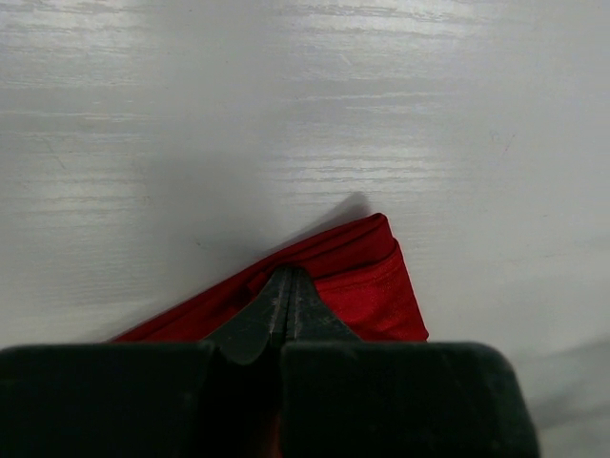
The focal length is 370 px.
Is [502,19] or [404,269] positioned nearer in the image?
[502,19]

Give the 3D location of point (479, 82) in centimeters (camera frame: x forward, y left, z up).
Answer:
(13.3, -6.2, 5.5)

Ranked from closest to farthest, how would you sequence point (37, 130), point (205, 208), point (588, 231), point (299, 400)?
point (299, 400) → point (37, 130) → point (205, 208) → point (588, 231)

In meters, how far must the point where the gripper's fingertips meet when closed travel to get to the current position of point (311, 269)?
0.009

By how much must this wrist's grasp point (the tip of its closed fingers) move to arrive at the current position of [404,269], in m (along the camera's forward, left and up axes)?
(0.018, -0.049, 0.000)

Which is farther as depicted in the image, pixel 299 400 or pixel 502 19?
pixel 502 19

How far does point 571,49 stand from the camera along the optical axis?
0.136m

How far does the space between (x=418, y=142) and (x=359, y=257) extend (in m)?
0.052

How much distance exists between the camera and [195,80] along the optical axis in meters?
0.110

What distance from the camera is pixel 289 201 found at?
0.138 metres

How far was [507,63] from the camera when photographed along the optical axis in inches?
5.20

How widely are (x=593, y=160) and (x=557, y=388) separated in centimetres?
18.9

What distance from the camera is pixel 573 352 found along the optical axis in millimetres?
250

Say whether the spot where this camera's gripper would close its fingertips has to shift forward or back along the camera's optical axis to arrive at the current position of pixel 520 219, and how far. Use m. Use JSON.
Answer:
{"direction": "forward", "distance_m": 0.024}

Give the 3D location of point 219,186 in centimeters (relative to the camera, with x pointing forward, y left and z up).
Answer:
(12.9, 3.0, 1.6)

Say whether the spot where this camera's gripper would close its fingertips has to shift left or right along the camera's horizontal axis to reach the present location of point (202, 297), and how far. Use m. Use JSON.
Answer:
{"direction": "left", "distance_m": 0.037}

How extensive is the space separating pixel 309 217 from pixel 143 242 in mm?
61

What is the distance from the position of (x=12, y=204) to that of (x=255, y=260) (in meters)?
0.081

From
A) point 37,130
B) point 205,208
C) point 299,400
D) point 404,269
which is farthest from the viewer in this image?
point 404,269

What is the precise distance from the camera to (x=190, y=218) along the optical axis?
132mm

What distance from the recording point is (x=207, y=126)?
118 mm

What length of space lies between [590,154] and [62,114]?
0.670 ft

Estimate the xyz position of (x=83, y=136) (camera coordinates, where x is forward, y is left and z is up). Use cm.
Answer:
(11.0, 6.7, 2.9)

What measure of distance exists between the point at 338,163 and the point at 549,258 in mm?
134

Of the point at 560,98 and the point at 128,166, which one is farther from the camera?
the point at 560,98

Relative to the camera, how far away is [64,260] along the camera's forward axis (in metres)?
0.128

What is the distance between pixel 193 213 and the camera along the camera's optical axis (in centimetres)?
13.1
